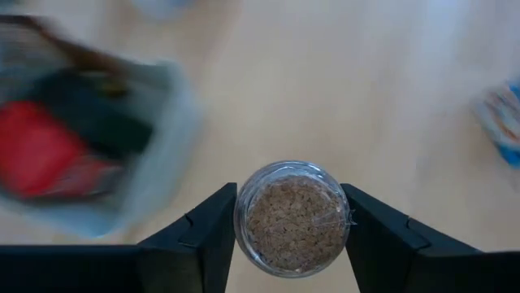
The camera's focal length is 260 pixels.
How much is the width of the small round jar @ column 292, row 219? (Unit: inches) Maybe 1.5 in.
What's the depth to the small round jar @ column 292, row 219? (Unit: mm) 84 mm from the camera.
